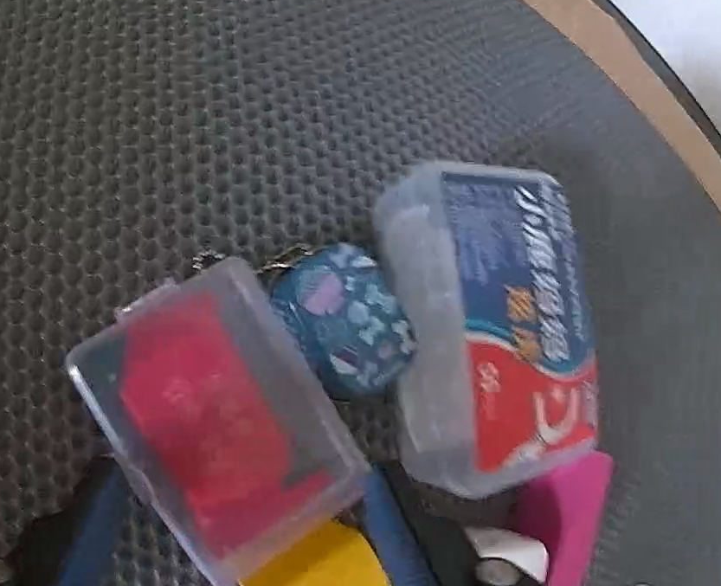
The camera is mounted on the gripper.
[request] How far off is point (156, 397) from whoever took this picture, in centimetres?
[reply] 10.8
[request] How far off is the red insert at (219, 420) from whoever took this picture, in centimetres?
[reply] 11.3
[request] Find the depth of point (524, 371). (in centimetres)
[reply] 14.5
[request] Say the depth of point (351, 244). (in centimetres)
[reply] 15.6
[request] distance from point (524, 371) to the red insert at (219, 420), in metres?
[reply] 0.085
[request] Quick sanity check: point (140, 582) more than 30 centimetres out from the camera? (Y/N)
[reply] N
